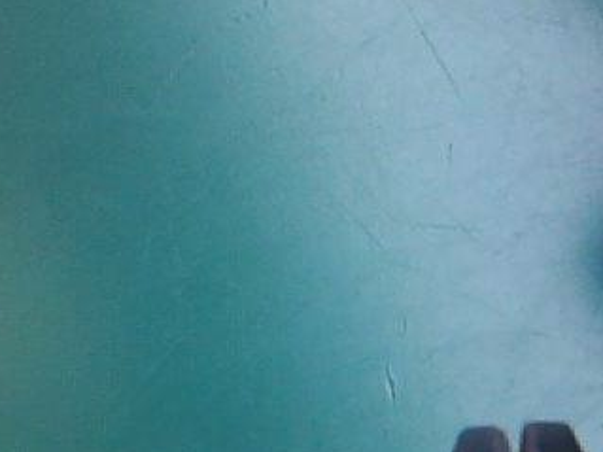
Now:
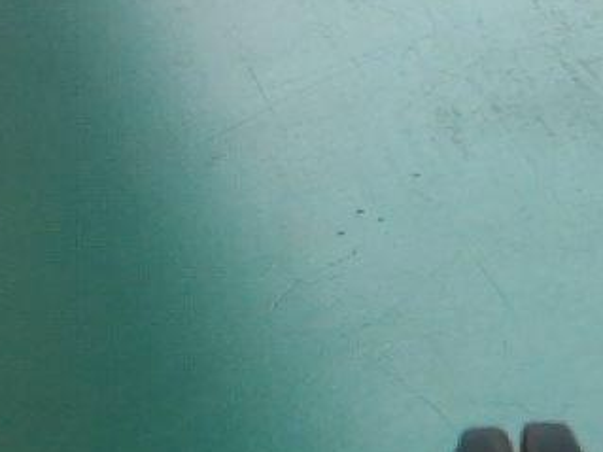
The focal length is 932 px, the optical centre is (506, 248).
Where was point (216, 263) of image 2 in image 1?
[89, 8]
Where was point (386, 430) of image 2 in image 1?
[306, 252]
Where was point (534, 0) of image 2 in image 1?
out of view
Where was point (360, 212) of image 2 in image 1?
out of view
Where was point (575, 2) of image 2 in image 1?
out of view
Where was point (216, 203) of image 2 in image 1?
out of view
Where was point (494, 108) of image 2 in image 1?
out of view
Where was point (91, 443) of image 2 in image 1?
out of view
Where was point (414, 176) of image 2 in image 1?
out of view
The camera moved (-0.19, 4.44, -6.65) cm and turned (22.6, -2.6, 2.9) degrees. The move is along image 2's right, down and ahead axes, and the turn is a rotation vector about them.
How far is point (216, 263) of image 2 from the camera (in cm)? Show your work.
Match in image 1: (89, 8)
Lens distortion: small
With the camera's turn undone = (89, 8) rotated by (-22.6, 2.6, -2.9) degrees = (144, 402)
Parallax in y = 402 - 263 = 139 px
Pixels from centre = 402 - 248 = 154 px
Depth = (focal length × move down - pixels from centre × move ahead) / parallax = (932 × 4.44 - 154 × (-6.65)) / 139 = (4138.08 - (-1024.1)) / 139 = 5162.18 / 139 = 37.1 cm
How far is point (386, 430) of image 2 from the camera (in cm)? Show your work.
Match in image 1: (306, 252)
Lens distortion: small
With the camera's turn undone = (306, 252) rotated by (-22.6, 2.6, -2.9) degrees = (345, 649)
Parallax in y = 649 - 430 = 219 px
Pixels from centre = 649 - 248 = 401 px
Depth = (focal length × move down - pixels from centre × move ahead) / parallax = (932 × 4.44 - 401 × (-6.65)) / 219 = (4138.08 - (-2666.65)) / 219 = 6804.73 / 219 = 31.1 cm
